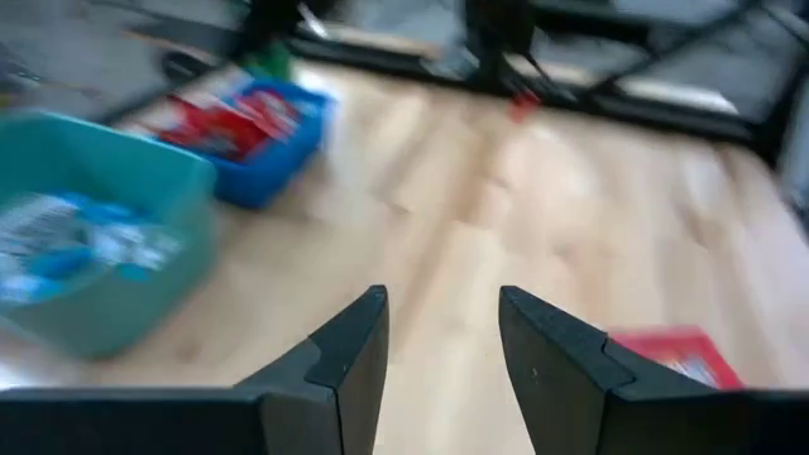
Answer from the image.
In the approach direction, what's the distance between the fingertips and the red packet at (678, 346)? In meters, please. Return JSON. Answer: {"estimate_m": 0.142}
Sideways adjustment for the red packet at (678, 346)? In meters, please. Return JSON. Count right as positive. Answer: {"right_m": 0.177}
Depth reading at the blue bin at (66, 156)? In meters, please. Return JSON. Answer: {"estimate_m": 0.339}
distance left right from fingers to the blue bin at (66, 156)? In meters, please. Return JSON. Use signs: + is right. Answer: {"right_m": -0.297}
